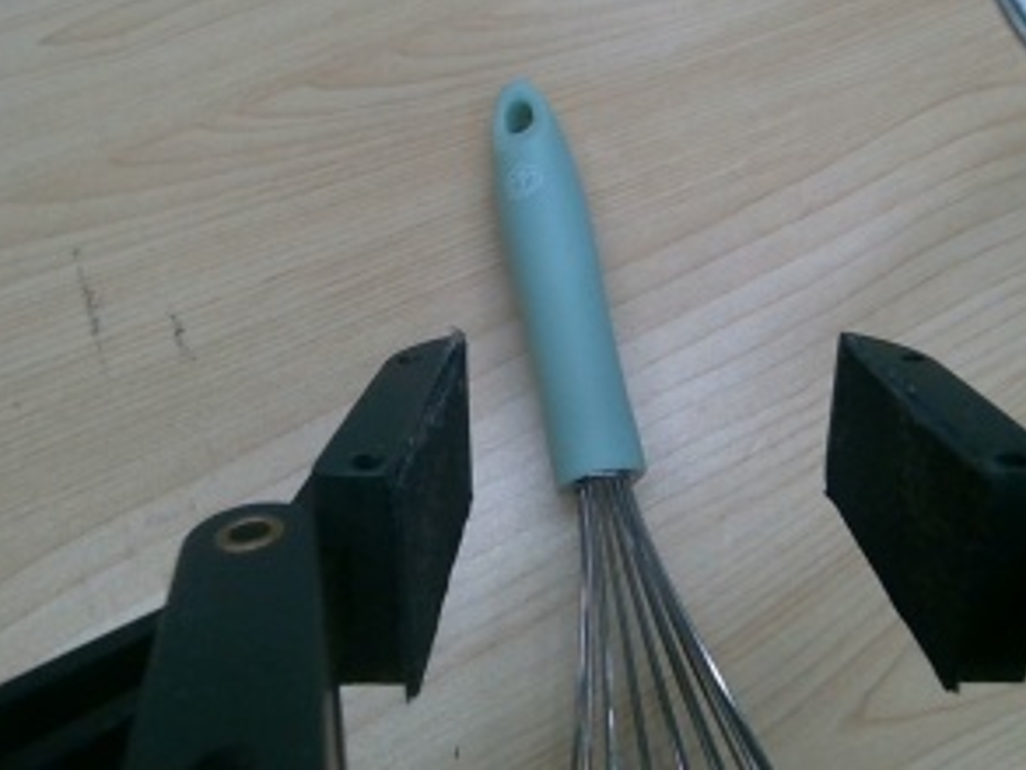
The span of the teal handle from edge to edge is 0.02 metres.
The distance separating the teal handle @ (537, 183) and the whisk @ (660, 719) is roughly 0.13 metres.
